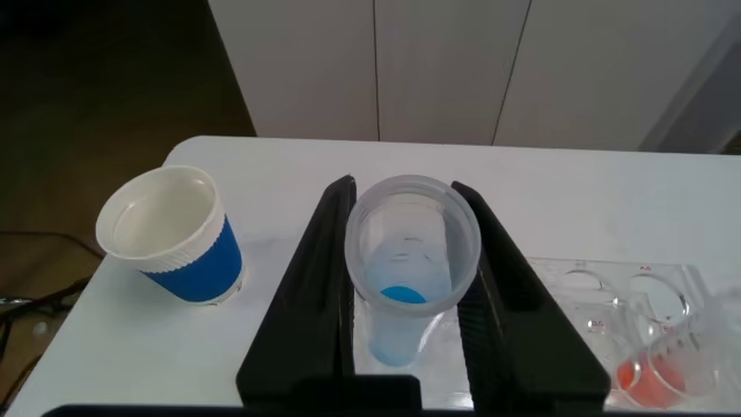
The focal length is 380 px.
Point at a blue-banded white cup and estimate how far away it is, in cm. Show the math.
Pixel: (174, 236)
Edge pixels: (118, 189), (242, 267)
Size in pixels = sqrt((242 - 118)^2 + (267 - 189)^2) = 146 px
Physical size: about 10.4 cm
Depth = focal length * physical size / size in pixels = 380 * 10.4 / 146 = 27.1 cm
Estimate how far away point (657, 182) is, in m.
0.338
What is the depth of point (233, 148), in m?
0.408
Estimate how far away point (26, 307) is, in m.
0.928
